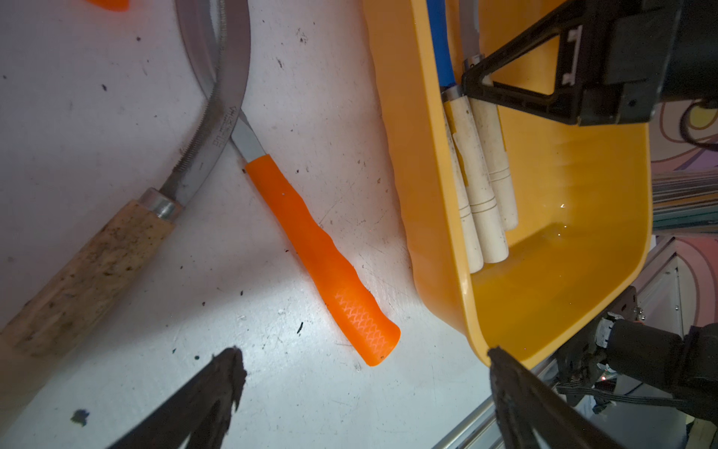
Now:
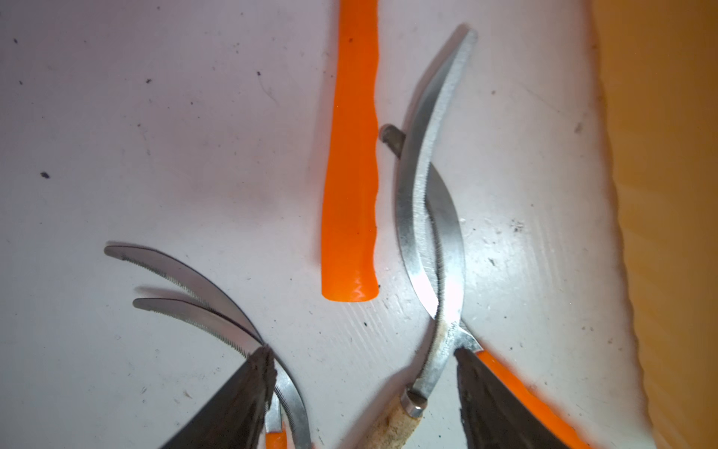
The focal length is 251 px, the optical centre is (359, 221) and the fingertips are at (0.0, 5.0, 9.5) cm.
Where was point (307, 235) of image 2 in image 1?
out of view
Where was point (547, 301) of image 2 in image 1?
[329, 124]
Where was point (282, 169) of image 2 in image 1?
out of view
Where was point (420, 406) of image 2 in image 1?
[173, 209]
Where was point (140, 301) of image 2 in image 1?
out of view
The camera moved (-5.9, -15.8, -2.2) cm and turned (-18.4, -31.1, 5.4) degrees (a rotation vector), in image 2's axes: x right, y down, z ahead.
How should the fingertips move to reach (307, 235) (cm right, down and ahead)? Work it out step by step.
Match in image 1: out of view, so can't triangulate
Estimated depth ≈ 14.8 cm
Right of the camera = (x - centre x) * depth / focal length = (307 - 359) * 14.8 / 251 = -3.1 cm
Down from the camera = (y - centre y) * depth / focal length = (235 - 221) * 14.8 / 251 = 0.8 cm
Offset = (right, down, depth) - fingertips = (-3.1, 0.8, 14.8) - (0.0, 5.0, 9.5) = (-3.1, -4.2, 5.3) cm
Would the fingertips close on that exact spot? no
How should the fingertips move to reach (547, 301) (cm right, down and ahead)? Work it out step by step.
Match in image 1: (329, 124)
Lens distortion: small
Without the rotation = (329, 124) rotated by (18.4, 31.1, -5.4) degrees = (465, -6)
Parallax in y = -6 - 301 = -307 px
Pixels from centre = -6 - 221 = -227 px
Depth = (focal length * move down - pixels from centre * move ahead) / parallax = (251 * (-15.8) - (-227) * (-2.2)) / (-307) = (-3965.8 - 499.4) / (-307) = -4465.2 / (-307) = 14.5 cm
Right of the camera ≈ 10.9 cm
Down from the camera ≈ 4.4 cm
Offset = (right, down, depth) - fingertips = (10.9, 4.4, 14.5) - (0.0, 5.0, 9.5) = (10.9, -0.6, 5.0) cm
Would the fingertips close on that exact spot? no
